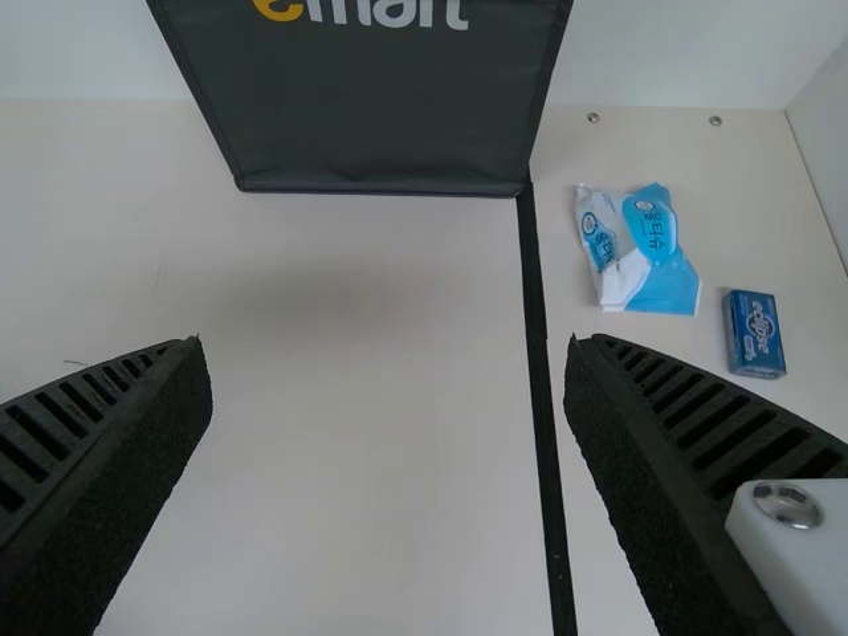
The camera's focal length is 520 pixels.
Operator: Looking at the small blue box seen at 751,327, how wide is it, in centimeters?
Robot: about 4.5 cm
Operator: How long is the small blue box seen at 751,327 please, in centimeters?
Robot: about 7.8 cm
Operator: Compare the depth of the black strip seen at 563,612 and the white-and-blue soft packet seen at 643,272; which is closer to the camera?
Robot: the black strip
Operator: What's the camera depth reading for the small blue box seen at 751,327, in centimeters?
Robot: about 45.8 cm
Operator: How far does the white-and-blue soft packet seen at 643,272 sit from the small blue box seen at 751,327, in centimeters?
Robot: about 11.5 cm
